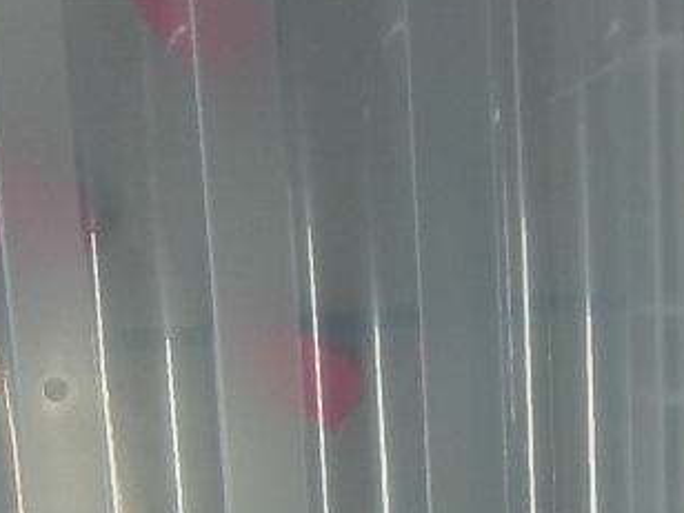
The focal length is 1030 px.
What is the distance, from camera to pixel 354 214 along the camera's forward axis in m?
0.335

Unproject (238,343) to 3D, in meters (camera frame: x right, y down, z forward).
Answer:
(-0.033, 0.028, 0.341)

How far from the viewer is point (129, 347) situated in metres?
0.344

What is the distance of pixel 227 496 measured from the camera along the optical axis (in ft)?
1.125

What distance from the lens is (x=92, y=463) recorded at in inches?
13.64

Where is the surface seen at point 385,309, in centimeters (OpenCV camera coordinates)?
(1.4, 1.7, 33.6)

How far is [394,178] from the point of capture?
0.333m

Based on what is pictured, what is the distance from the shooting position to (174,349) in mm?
343

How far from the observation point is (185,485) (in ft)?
1.129

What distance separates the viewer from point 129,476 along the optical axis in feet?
1.134

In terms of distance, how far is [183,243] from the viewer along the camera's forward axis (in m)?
0.341

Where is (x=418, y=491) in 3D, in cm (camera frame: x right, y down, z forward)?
(2.5, 7.8, 33.7)
